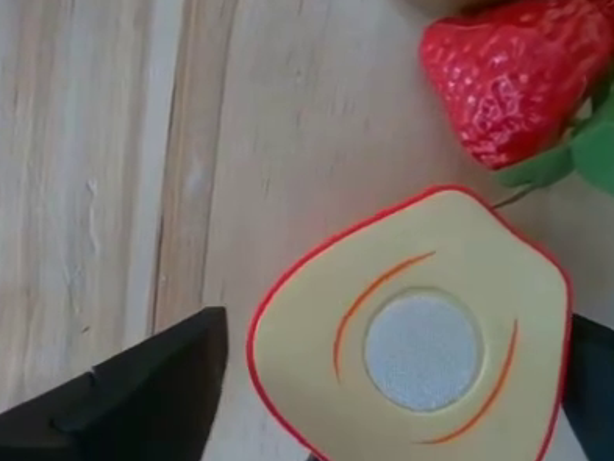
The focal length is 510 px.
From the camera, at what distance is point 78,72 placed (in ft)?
0.401

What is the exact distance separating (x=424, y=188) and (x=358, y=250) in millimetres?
31

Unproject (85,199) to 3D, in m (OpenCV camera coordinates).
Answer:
(-0.053, -0.007, 0.124)

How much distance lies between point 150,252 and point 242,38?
54 millimetres

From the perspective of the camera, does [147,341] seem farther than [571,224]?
No

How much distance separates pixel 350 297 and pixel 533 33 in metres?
0.055

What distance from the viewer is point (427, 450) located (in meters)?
0.086

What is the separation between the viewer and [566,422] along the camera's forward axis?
0.371ft

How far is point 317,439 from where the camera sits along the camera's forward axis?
0.087 meters

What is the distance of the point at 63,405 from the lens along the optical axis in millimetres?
66

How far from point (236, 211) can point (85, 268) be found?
0.040m

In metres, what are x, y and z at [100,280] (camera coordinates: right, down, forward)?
(-0.050, 0.012, 0.125)

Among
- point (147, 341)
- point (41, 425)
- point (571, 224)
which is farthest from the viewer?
point (571, 224)

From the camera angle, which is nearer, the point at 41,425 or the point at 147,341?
the point at 41,425

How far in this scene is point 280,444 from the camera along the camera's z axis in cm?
12.2

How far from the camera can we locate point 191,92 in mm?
120

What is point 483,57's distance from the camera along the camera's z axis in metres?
0.088

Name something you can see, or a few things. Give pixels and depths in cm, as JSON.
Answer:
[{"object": "cream apple slice", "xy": [411, 353], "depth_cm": 8.8}, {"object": "strawberry", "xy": [524, 67], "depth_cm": 8.4}]
